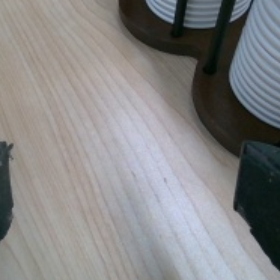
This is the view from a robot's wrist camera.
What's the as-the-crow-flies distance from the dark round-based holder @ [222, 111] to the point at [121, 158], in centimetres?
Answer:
6.4 cm
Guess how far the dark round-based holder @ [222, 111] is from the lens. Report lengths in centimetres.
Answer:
19.5 cm
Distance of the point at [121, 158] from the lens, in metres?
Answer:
0.189 m
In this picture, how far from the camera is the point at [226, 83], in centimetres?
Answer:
20.5 cm
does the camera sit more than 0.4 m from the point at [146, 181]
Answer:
no
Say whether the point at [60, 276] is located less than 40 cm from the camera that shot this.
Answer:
yes
